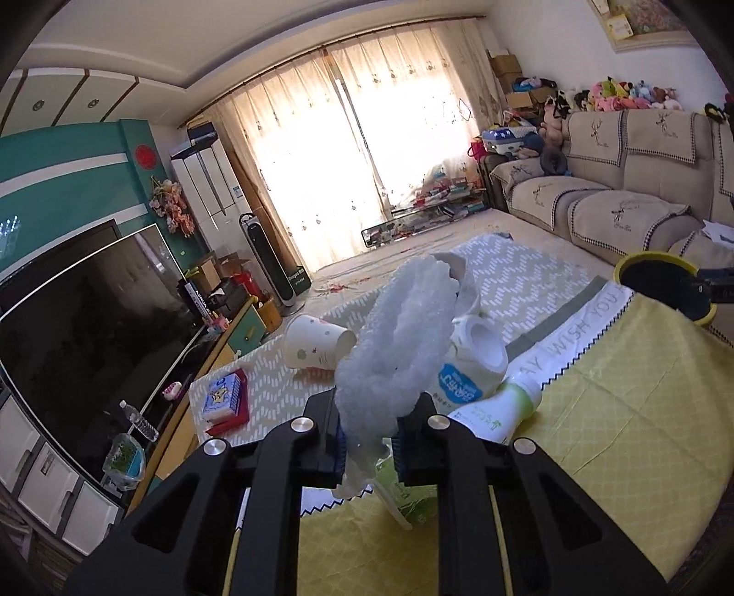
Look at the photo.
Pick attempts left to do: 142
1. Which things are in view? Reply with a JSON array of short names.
["gripper", "translucent white bubbly material", "paper cup", "white bottle", "tablecloth", "television", "sofa", "stuffed toys", "curtains", "cardboard boxes"]
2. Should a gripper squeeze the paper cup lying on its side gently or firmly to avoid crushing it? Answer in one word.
Gently
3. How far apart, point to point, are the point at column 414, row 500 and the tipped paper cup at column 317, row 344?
239 mm
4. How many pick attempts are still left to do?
142 pick attempts
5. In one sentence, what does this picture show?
A black two-fingered gripper holds a piece of translucent white bubbly material above a cloth-covered table in a bright living room.
